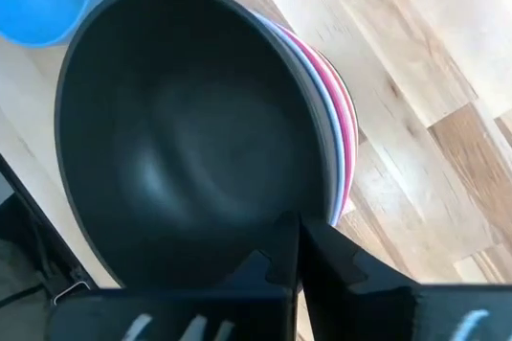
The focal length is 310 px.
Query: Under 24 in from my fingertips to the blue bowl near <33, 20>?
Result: yep
